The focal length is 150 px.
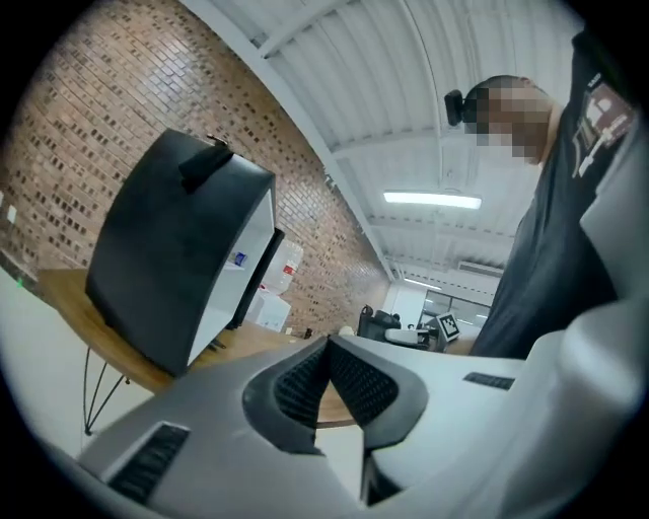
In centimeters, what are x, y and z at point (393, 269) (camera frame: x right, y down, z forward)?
(222.2, 38.9, 486.4)

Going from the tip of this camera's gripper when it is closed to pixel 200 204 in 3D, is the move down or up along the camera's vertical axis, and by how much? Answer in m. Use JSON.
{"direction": "up", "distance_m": 0.153}

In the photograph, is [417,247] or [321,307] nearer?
[321,307]

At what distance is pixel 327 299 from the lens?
2503mm

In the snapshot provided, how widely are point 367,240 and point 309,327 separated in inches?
83.75

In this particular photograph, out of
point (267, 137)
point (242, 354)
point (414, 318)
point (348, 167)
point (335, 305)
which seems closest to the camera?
point (242, 354)

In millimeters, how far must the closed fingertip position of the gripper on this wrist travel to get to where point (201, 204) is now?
310

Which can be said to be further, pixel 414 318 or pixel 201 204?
pixel 414 318

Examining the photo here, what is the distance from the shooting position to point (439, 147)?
1.141m

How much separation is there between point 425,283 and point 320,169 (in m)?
4.748

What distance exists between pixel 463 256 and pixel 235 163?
4255mm

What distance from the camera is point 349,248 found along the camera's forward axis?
2739 millimetres

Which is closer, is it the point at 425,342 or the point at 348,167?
the point at 425,342

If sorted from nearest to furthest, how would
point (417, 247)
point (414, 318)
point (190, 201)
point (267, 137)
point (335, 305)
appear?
point (190, 201) → point (267, 137) → point (335, 305) → point (417, 247) → point (414, 318)

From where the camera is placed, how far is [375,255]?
3838 millimetres

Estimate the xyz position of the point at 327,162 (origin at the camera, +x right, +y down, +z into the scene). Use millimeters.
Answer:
(-5, -1264, 1843)

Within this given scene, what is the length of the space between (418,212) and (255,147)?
8.750ft

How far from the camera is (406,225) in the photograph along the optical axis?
2.808 m

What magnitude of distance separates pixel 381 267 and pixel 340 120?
12.553ft

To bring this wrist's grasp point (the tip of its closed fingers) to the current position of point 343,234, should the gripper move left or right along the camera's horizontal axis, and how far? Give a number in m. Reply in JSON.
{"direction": "right", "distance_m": 0.253}

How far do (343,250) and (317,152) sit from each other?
1548mm

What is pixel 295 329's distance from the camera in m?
2.027

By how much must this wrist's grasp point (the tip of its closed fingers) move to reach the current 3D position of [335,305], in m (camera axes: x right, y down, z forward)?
(0.135, 0.840, 2.644)

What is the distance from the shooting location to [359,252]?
3063 mm

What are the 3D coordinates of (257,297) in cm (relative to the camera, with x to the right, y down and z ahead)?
(-51.9, 29.6, 105.2)

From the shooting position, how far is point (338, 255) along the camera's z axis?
8.190ft

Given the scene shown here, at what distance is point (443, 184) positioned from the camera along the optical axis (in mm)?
1706
